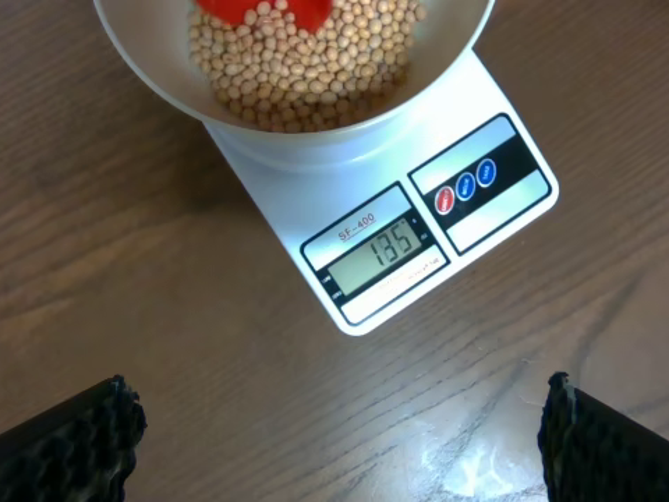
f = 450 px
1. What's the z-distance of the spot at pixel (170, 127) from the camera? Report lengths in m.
0.279 m
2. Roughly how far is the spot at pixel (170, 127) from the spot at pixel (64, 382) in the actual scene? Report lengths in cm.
16.4 cm
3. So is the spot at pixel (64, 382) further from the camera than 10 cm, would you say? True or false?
True
